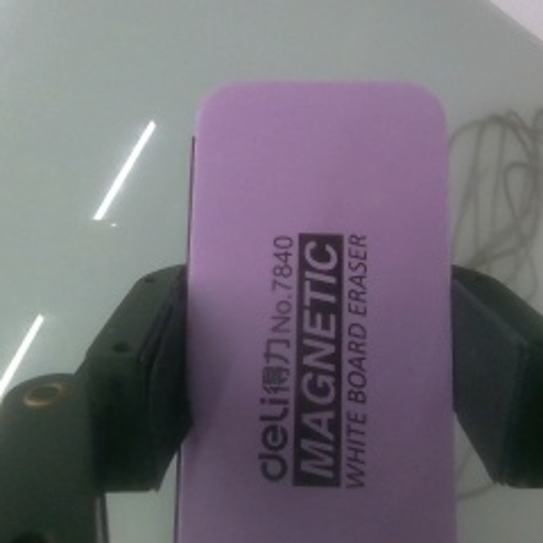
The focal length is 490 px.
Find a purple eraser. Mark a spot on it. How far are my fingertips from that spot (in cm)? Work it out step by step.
Where the fingertips would meet: pixel (306, 304), depth: about 11.4 cm
Purple eraser: pixel (320, 455), depth: about 7.9 cm
Ahead = object depth - fingertip depth = 7.9 - 11.4 = -3.5 cm
Right of the fingertips: about -0.1 cm
Down from the fingertips: about 2.2 cm
Distance = sqrt(ahead^2 + right^2 + down^2) = sqrt((-3.5)^2 + (-0.1)^2 + 2.2^2) = 4.1 cm
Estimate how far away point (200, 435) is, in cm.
8.0
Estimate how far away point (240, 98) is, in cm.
8.7
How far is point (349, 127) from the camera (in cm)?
8.6
